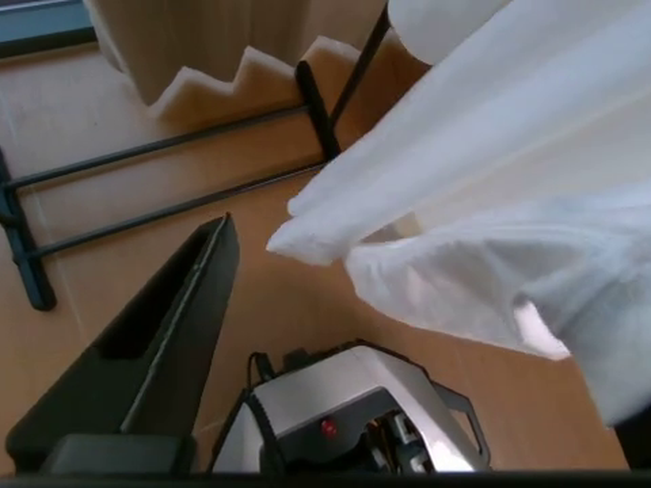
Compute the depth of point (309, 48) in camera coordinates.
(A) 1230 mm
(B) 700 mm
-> (A)
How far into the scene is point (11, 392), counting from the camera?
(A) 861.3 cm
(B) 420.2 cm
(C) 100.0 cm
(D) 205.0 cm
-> (C)
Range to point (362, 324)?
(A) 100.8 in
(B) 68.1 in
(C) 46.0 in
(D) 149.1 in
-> (C)
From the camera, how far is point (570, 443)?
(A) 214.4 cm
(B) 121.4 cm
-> (B)
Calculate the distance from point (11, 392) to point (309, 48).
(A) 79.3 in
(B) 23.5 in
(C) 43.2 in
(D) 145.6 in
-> (C)
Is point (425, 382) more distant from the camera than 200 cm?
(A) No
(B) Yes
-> (A)
